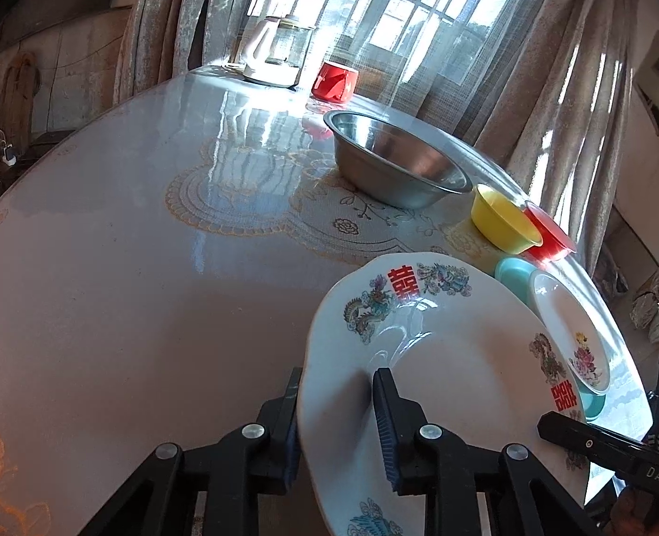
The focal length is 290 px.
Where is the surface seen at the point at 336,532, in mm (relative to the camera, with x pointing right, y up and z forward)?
(1, -75, 57)

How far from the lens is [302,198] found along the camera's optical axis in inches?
9.54

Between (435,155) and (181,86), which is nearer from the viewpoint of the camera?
(435,155)

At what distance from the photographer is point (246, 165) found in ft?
0.840

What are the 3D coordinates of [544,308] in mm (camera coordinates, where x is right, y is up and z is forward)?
(230, -37, 246)

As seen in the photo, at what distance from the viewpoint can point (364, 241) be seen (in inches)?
8.89

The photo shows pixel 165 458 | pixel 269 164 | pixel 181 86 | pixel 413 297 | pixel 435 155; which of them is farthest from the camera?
pixel 181 86

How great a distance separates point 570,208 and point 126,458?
1.526 meters

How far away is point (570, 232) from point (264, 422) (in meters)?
1.518

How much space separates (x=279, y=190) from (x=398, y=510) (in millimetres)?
238

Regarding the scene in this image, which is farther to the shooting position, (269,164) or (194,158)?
(269,164)

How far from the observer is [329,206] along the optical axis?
245 mm

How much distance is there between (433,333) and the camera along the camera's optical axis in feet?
0.537

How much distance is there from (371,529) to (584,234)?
161.2 cm

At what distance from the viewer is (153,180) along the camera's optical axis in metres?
0.201

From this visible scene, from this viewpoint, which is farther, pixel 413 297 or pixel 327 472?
pixel 413 297

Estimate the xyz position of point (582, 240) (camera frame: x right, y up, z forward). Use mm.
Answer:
(1262, 185, 1044)

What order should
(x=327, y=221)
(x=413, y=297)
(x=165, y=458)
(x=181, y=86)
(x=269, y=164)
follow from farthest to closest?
(x=181, y=86), (x=269, y=164), (x=327, y=221), (x=413, y=297), (x=165, y=458)

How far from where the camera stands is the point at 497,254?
0.307 metres

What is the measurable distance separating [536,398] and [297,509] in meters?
0.163

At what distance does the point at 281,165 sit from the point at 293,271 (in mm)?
144

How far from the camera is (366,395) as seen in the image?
4.31 inches

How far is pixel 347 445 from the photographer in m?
0.084
